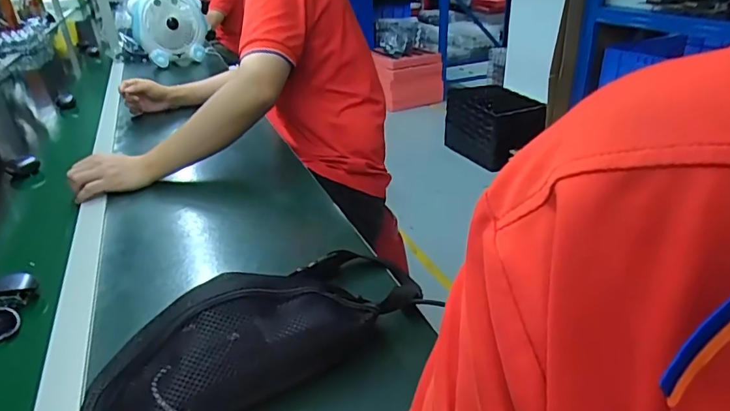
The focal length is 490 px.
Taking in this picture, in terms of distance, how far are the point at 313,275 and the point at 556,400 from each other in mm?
432

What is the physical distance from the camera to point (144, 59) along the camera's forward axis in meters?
1.50

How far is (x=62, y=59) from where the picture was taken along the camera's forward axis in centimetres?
246.2

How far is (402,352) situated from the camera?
49.8cm

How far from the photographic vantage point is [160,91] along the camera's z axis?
110.0 cm

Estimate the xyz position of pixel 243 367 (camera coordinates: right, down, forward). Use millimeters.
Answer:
(-105, 140, 417)

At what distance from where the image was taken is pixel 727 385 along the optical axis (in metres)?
0.13

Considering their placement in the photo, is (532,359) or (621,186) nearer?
(621,186)

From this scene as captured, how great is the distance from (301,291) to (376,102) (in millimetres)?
715

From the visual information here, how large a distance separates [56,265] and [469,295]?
66.0 cm

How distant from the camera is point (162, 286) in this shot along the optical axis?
1.976ft

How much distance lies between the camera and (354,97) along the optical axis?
1.07 m

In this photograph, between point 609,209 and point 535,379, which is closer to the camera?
point 609,209

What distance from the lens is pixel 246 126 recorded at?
88.3 centimetres

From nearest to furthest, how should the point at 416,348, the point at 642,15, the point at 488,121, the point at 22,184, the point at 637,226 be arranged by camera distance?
the point at 637,226, the point at 416,348, the point at 22,184, the point at 642,15, the point at 488,121

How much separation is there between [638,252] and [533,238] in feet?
0.11

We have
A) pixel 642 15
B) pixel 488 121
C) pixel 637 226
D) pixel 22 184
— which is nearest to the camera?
pixel 637 226

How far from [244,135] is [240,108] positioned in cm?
9.2

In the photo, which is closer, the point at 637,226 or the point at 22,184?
the point at 637,226

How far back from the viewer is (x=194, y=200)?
2.729 feet

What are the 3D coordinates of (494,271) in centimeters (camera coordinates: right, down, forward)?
(4.7, 2.4, 17.6)

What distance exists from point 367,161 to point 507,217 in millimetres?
898

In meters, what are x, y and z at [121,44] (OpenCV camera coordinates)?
(-0.747, -0.493, 1.506)
